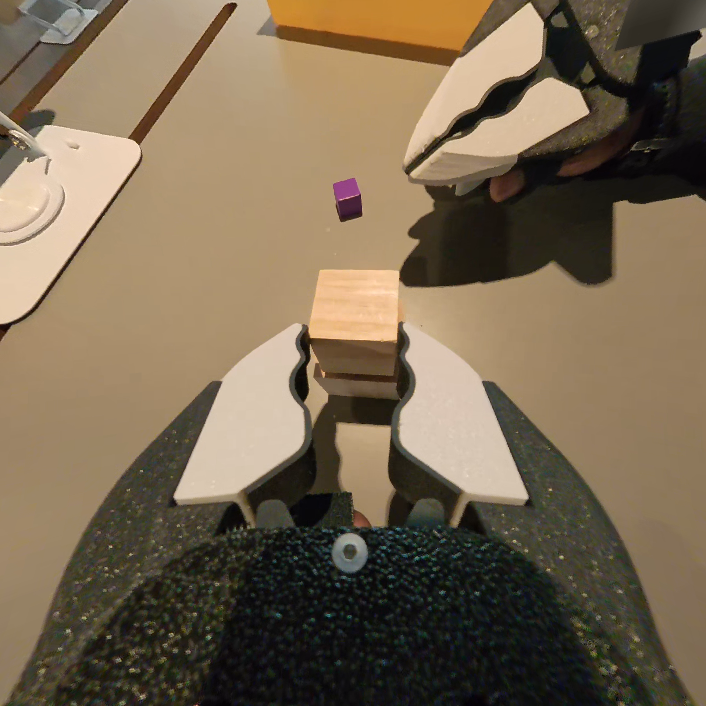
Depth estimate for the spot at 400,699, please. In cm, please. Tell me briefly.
3.7 cm or so.
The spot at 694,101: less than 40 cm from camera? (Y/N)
Y
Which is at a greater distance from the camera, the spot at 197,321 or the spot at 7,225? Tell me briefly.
The spot at 7,225, by depth.
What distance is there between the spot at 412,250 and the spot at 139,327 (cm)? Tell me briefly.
23.7 cm or so.
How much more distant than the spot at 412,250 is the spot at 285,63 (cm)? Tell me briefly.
About 9.6 cm.
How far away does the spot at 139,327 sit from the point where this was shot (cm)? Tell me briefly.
It's roughly 24.8 cm from the lens.
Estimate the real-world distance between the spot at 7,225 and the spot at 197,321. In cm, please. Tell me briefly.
I get 23.1 cm.
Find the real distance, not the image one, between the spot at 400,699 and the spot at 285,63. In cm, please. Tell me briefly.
The distance is about 49.3 cm.
